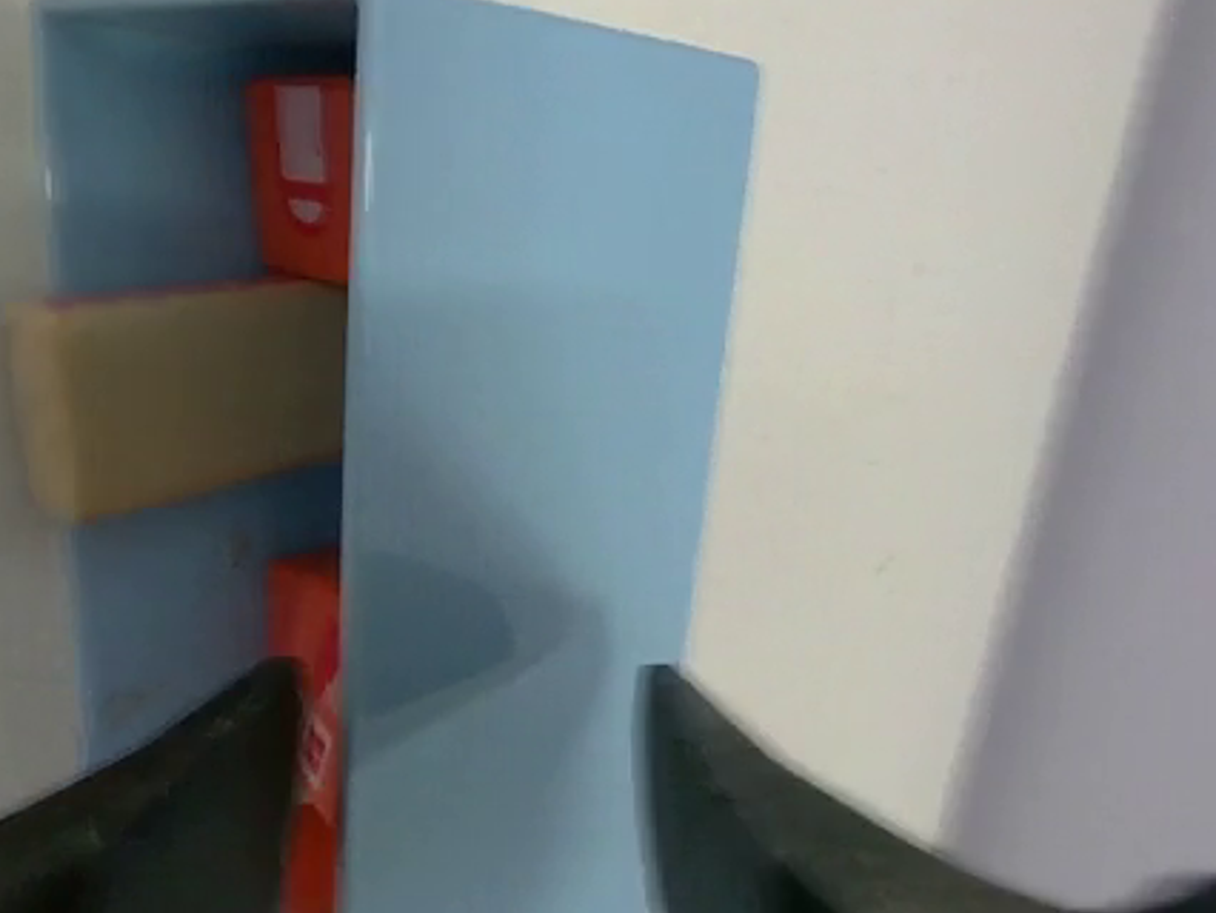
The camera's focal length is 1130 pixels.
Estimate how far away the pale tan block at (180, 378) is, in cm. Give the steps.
Physical span ≈ 2.9 cm
Edges: (172, 291), (192, 498)
Span in the image = sqrt((192 - 172)^2 + (498 - 291)^2) = 208 px
Distance = focal length * physical span / span in the image = 1130 * 2.9 / 208 = 15.8 cm
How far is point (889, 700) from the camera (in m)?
0.40
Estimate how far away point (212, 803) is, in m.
0.10
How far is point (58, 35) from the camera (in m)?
0.15
